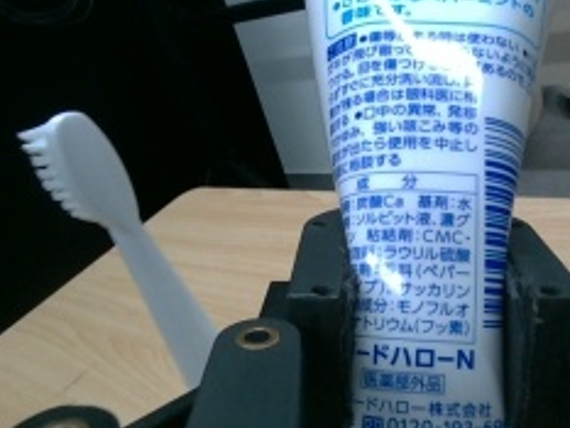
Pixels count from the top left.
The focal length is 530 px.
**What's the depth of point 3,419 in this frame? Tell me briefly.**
43.0 cm or so.

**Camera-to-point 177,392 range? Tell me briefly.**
Estimated at 38.3 cm.

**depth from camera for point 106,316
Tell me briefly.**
Around 50.5 cm.

